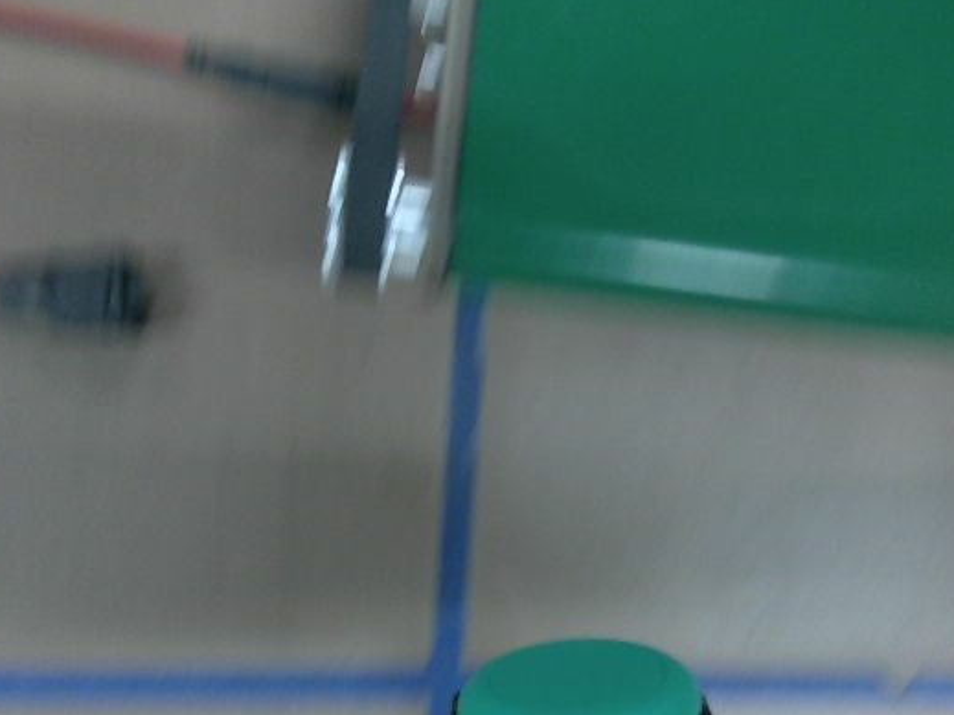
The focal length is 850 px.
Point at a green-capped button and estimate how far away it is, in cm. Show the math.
Position in the image: (565, 703)
Edge pixels: (458, 703), (701, 703)
Size in the image = 701 - 458 = 243 px
True size: about 4.0 cm
Distance from the camera = focal length * true size / size in the image = 850 * 4.0 / 243 = 14.0 cm
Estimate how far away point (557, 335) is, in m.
0.285
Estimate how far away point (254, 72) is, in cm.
26.5
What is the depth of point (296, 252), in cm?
27.1
